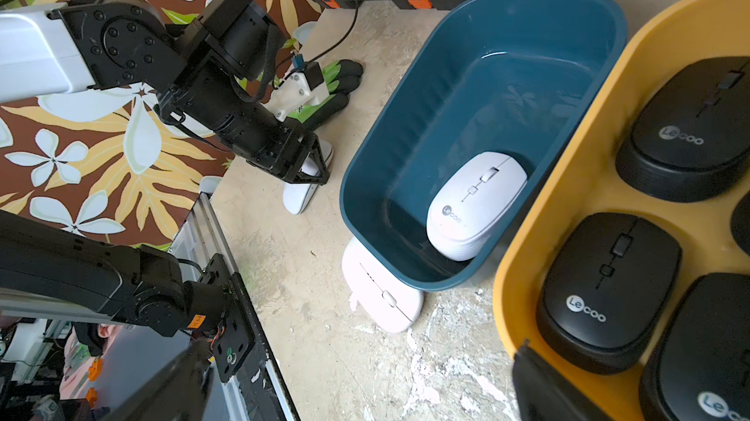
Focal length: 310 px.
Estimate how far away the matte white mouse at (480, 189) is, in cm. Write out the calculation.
Physical span ~ 9.7 cm
Endpoints: (438, 250), (505, 154)
Apparent span = sqrt((505 - 438)**2 + (250 - 154)**2) = 117 px
Distance = focal length * physical span / apparent span = 310 * 9.7 / 117 = 25.7 cm
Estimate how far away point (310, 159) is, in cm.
42.1
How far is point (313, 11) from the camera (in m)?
0.691
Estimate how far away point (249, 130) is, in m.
0.350
